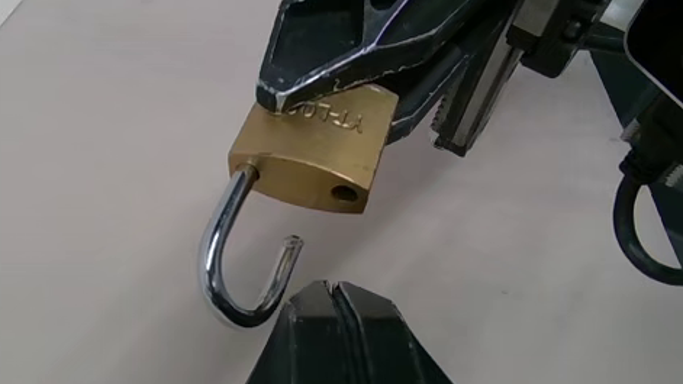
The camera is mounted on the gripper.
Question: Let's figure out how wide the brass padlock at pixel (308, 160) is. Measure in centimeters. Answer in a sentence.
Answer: The brass padlock at pixel (308, 160) has a width of 2.3 centimeters.

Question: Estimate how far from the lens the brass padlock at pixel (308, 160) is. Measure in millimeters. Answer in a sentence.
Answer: The estimated depth of the brass padlock at pixel (308, 160) from the camera is 93 millimeters.

